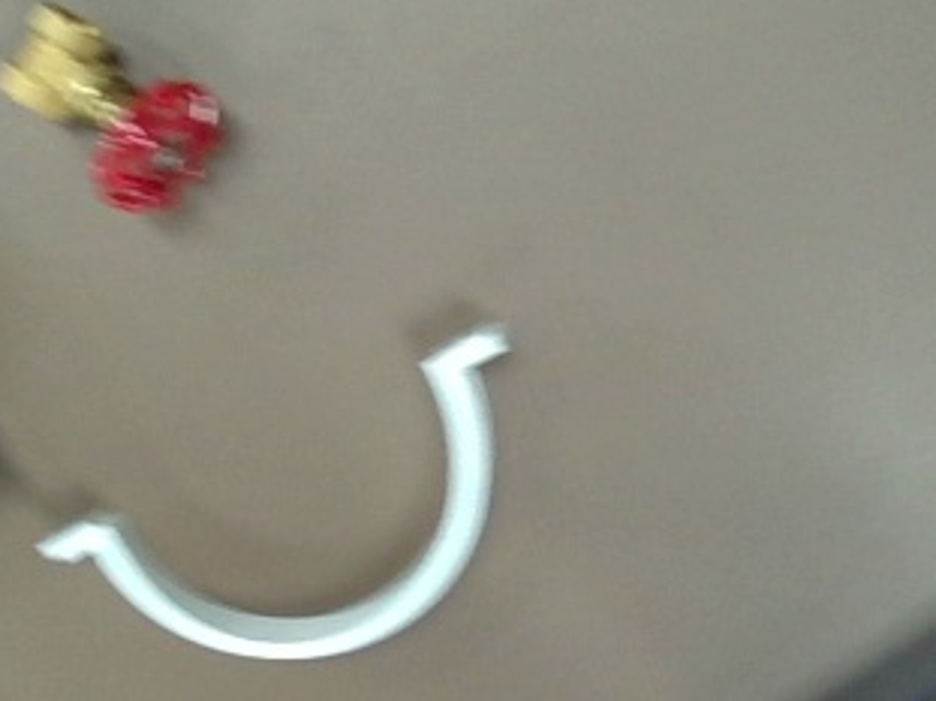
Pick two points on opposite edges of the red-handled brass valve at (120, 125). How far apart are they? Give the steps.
True size: about 7.7 cm
Endpoints: (9, 61), (202, 172)
Size in pixels = sqrt((202 - 9)^2 + (172 - 61)^2) = 223 px
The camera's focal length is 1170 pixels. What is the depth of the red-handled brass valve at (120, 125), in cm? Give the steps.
Depth = focal length * true size / size in pixels = 1170 * 7.7 / 223 = 40.4 cm
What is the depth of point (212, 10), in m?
0.419
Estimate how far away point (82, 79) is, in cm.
40.6
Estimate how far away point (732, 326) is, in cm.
43.8
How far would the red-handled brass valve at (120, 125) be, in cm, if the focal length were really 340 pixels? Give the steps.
Depth = focal length * true size / size in pixels = 340 * 7.7 / 223 = 11.7 cm
